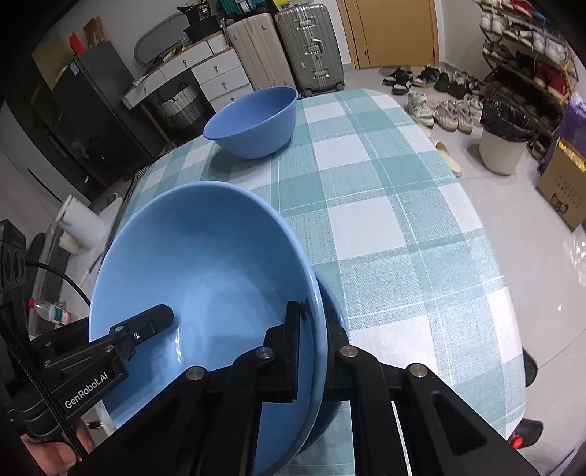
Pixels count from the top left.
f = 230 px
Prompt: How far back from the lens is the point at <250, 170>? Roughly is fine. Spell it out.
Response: Three hundred fifty-two millimetres

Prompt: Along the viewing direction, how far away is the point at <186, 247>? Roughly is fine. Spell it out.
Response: One hundred fifty-six millimetres

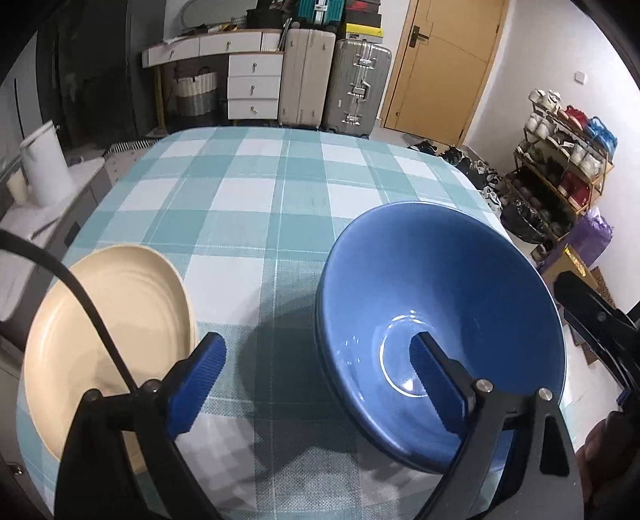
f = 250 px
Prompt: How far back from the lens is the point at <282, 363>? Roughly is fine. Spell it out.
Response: One hundred seventy-seven millimetres

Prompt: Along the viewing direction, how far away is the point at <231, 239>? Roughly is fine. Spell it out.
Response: Two hundred forty-eight millimetres

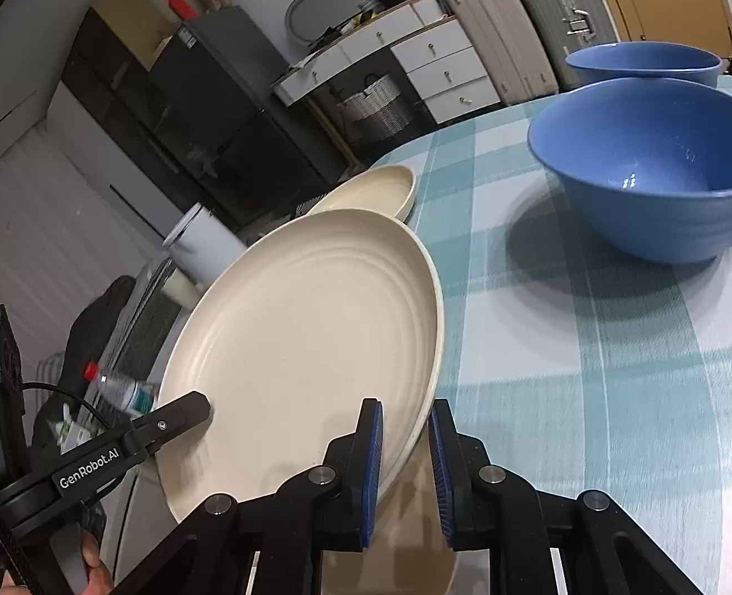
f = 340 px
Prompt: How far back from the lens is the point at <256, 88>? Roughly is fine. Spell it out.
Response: One thousand five hundred sixty-one millimetres

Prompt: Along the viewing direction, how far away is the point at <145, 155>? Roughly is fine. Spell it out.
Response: Two thousand thirty-four millimetres

